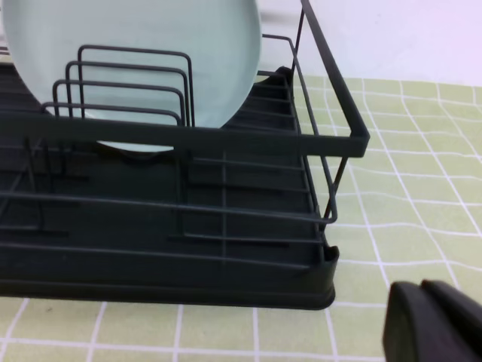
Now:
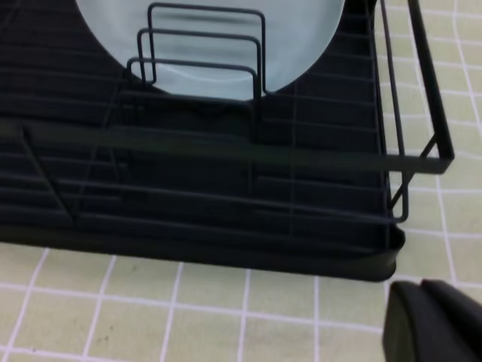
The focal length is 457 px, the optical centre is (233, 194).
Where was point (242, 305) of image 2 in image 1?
[173, 341]
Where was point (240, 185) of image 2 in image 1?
[171, 224]
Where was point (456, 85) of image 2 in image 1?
[372, 144]
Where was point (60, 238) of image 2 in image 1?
out of view
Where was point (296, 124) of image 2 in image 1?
[227, 172]
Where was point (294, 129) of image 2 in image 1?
[225, 176]
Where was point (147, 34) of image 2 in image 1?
[76, 83]
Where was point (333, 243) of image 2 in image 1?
[268, 267]
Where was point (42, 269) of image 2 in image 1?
out of view
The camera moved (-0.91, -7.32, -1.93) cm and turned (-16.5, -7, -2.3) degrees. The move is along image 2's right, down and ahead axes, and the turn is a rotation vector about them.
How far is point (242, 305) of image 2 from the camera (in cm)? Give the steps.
Match in image 1: (173, 341)
Lens distortion: small
With the camera's turn undone = (173, 341) rotated by (16.5, 7, 2.3) degrees = (228, 203)
Disparity in y = 203 − 305 = -102 px
Pixels from centre = 203 − 194 = 9 px
Depth = (focal length × move down − pixels from centre × move ahead) ÷ disparity = (457 × (-7.32) − 9 × (-1.93)) ÷ (-102) = (-3345.24 − (-17.37)) ÷ (-102) = -3327.87 ÷ (-102) = 32.6 cm
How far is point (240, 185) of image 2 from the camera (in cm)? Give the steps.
Match in image 1: (171, 224)
Lens distortion: small
With the camera's turn undone = (171, 224) rotated by (16.5, 7, 2.3) degrees = (228, 89)
Disparity in y = 89 − 185 = -96 px
Pixels from centre = 89 − 194 = -105 px
Depth = (focal length × move down − pixels from centre × move ahead) ÷ disparity = (457 × (-7.32) − (-105) × (-1.93)) ÷ (-96) = (-3345.24 − 202.65) ÷ (-96) = -3547.89 ÷ (-96) = 37.0 cm
